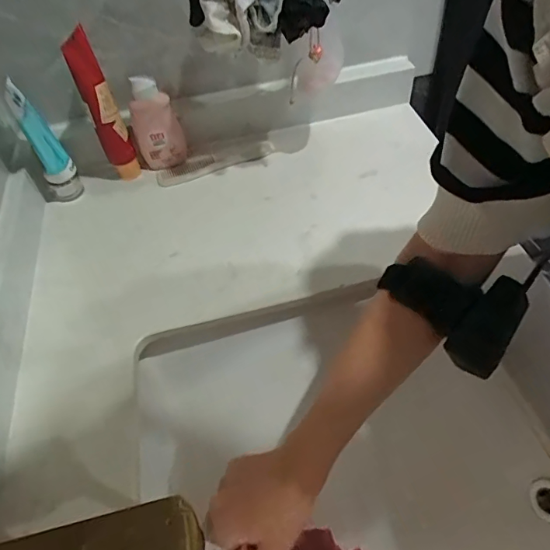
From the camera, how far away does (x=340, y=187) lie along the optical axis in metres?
0.532

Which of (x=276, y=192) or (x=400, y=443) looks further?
(x=276, y=192)

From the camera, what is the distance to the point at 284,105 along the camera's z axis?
58.5 cm

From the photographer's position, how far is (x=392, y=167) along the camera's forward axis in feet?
1.767

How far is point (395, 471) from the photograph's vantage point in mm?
432

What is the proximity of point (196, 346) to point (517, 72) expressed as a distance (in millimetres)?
352

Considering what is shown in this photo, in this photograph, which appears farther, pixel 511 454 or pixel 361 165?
pixel 361 165

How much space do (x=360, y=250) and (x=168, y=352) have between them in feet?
0.724

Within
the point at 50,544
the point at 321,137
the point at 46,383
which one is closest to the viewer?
the point at 50,544

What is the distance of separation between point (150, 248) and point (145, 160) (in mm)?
144

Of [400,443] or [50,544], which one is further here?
[400,443]

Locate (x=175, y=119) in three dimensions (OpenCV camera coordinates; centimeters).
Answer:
(-11.6, -18.2, 53.1)

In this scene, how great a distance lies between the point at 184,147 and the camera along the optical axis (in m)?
0.563

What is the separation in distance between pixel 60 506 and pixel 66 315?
176 millimetres

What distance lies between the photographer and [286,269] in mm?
455

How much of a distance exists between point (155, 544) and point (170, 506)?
0.017 m

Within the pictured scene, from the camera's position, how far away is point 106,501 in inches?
13.29

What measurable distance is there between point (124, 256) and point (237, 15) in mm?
256

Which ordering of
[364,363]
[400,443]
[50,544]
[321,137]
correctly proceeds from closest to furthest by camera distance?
1. [50,544]
2. [364,363]
3. [400,443]
4. [321,137]

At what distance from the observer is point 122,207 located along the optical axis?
533 millimetres

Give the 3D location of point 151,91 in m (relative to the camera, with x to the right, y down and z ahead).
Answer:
(-0.136, -0.201, 0.497)

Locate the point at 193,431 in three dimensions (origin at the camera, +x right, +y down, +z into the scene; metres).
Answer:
(-0.082, 0.157, 0.456)

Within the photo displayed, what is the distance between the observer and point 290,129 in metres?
0.598
